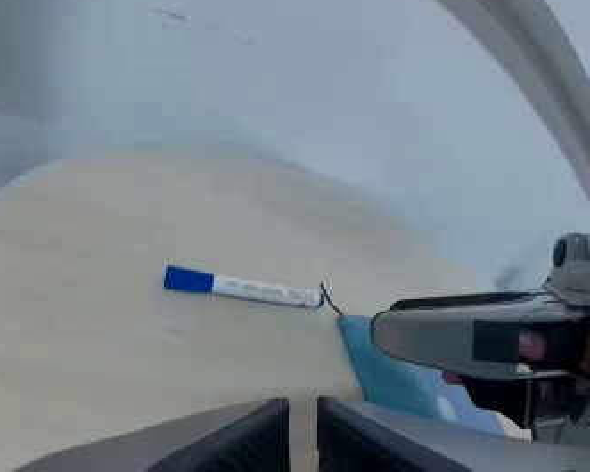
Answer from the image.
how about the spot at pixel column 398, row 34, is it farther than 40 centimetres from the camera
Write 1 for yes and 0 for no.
1
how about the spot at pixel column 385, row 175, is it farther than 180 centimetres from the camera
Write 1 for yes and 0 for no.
0
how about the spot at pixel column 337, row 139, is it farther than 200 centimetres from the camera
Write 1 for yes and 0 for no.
0
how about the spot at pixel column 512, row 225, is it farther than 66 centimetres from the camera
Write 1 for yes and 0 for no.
1
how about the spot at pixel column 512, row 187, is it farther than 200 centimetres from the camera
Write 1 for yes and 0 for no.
0
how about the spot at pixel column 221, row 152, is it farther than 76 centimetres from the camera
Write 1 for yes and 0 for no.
0
